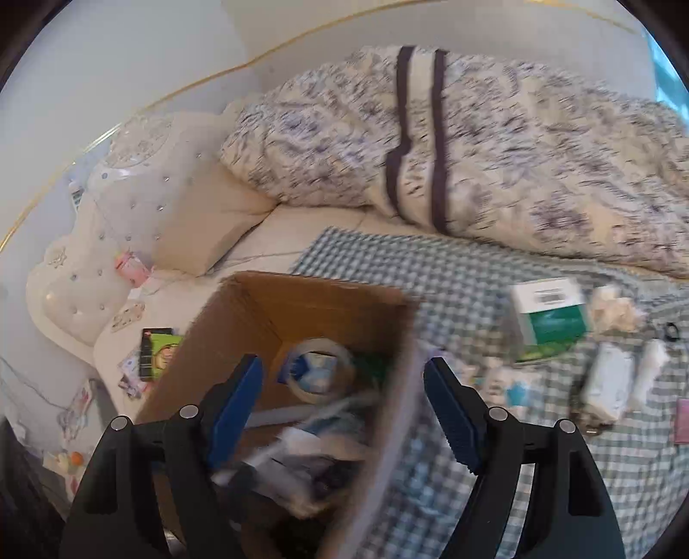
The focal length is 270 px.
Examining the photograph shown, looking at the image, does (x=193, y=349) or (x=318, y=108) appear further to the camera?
(x=318, y=108)

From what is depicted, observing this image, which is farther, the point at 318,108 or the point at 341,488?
the point at 318,108

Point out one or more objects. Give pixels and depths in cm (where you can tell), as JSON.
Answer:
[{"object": "checked cloth", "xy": [430, 275], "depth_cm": 40.1}, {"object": "small white tube", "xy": [648, 367]}]

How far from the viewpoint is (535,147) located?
39.7 cm

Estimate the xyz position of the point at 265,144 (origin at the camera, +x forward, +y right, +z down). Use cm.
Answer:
(60.9, -21.0, -38.2)

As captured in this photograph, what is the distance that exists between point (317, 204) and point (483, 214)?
1.365ft

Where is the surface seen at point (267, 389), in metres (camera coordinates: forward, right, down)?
(0.341, -0.108, 0.142)

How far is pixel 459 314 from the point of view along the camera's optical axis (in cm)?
34.3

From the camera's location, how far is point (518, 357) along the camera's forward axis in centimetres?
23.8

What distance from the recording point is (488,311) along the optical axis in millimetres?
330

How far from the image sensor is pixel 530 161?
0.387 meters

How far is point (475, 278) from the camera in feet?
1.220

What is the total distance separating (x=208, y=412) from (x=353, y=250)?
0.442 m

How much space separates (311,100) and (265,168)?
0.253 meters

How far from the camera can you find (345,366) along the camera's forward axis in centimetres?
29.1

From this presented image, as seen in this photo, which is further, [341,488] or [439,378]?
[341,488]

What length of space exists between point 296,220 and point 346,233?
20.0 centimetres

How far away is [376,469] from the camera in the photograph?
0.140 meters
